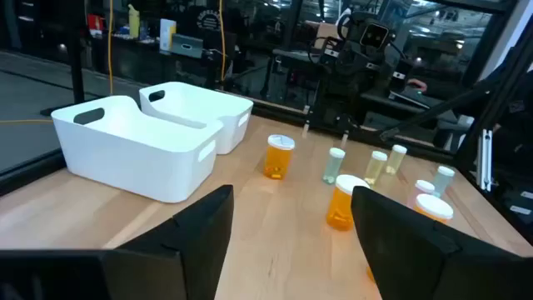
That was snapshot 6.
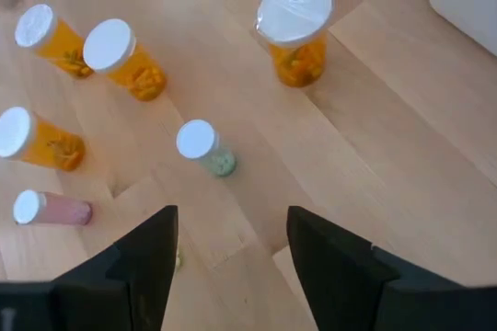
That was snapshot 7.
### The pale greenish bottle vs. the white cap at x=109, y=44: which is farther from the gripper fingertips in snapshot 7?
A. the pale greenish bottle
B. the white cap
B.

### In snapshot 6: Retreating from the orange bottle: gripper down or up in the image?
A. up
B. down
A.

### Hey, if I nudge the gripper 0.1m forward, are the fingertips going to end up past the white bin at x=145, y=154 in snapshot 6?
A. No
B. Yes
A.

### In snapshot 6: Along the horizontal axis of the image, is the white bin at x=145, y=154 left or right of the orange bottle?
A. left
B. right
A.

